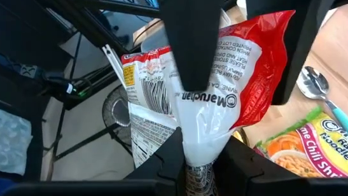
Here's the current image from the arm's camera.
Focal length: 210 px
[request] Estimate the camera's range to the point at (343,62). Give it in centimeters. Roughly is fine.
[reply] It's about 31 centimeters away.
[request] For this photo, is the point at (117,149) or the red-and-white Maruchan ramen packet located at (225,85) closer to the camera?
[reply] That's the red-and-white Maruchan ramen packet located at (225,85).
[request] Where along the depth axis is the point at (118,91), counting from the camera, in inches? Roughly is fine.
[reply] 45 inches, roughly.
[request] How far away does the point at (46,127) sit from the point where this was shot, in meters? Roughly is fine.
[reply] Maybe 2.54 meters.
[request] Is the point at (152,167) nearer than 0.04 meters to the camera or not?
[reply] no
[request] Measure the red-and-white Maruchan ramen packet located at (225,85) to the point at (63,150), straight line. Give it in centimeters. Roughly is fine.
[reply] About 238 centimeters, straight-line.
